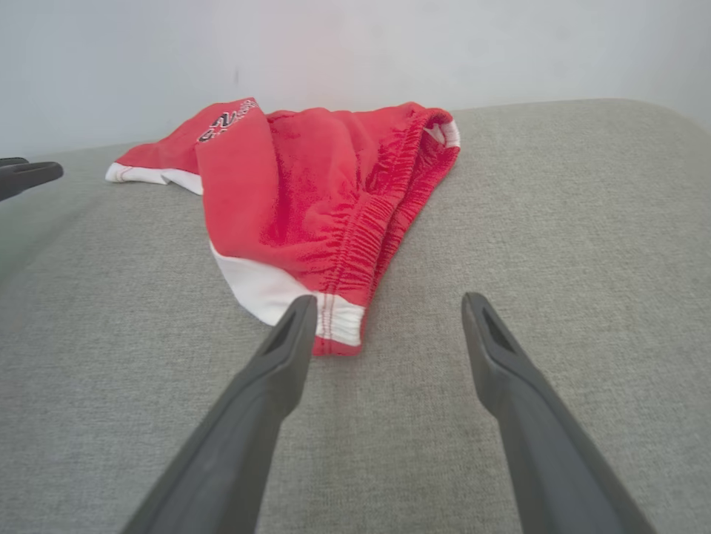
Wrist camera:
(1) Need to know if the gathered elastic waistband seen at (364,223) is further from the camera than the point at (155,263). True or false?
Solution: False.
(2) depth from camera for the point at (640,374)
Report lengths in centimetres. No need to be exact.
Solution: Approximately 14 centimetres.
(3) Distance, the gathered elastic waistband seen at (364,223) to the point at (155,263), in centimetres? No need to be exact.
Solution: Approximately 14 centimetres.
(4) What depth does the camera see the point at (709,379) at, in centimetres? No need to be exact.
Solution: Approximately 14 centimetres.
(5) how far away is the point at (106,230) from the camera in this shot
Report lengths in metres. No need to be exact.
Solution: Approximately 0.26 metres.
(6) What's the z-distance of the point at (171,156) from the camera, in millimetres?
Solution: Approximately 295 millimetres.
